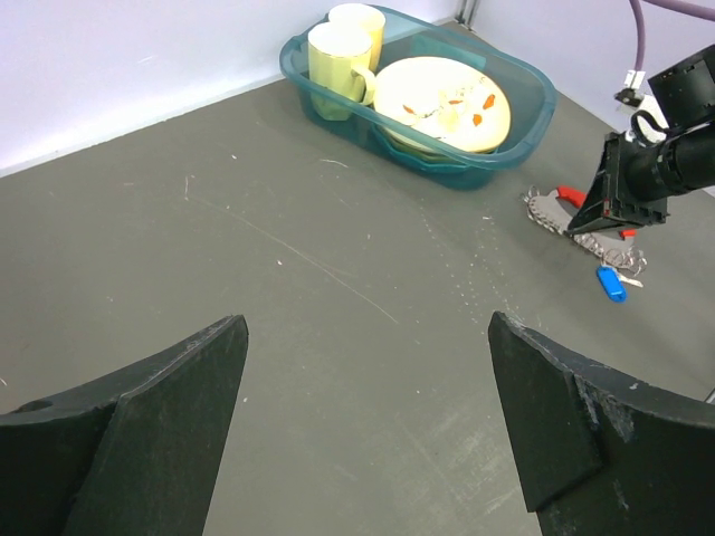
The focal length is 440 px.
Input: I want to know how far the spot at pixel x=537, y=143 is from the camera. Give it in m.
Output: Roughly 0.56 metres.
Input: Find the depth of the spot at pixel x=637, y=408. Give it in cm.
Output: The spot at pixel x=637, y=408 sits about 7 centimetres away.
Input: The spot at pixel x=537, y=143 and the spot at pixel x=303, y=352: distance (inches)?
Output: Just about 15 inches.
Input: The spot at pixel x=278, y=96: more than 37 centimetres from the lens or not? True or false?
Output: true
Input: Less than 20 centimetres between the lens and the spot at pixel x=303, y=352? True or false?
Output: false
